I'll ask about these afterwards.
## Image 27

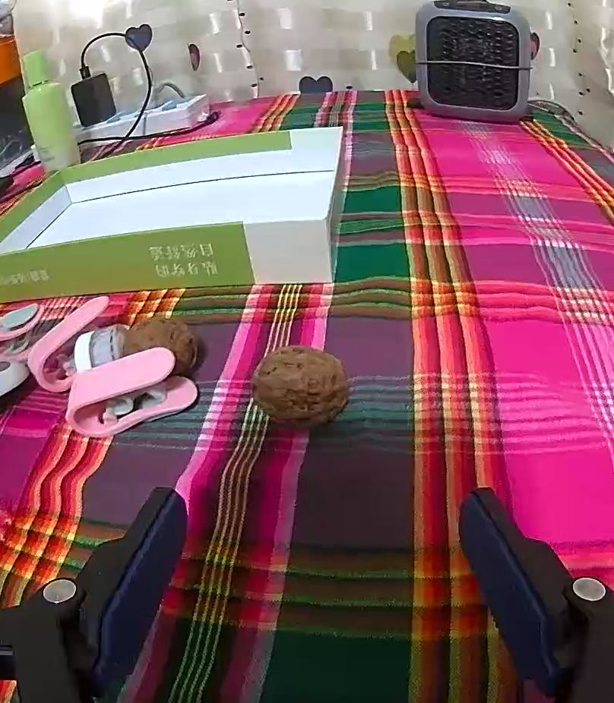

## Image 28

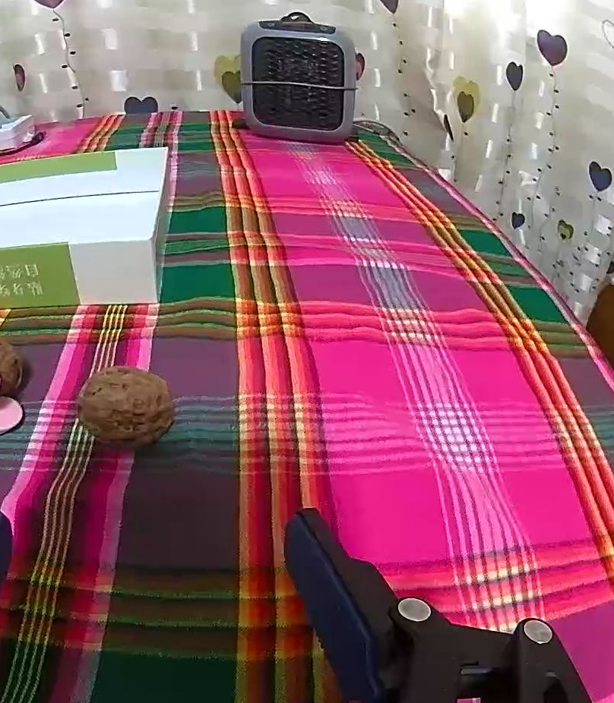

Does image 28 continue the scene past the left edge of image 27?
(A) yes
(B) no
(B) no
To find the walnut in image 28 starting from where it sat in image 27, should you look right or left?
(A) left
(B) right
(A) left
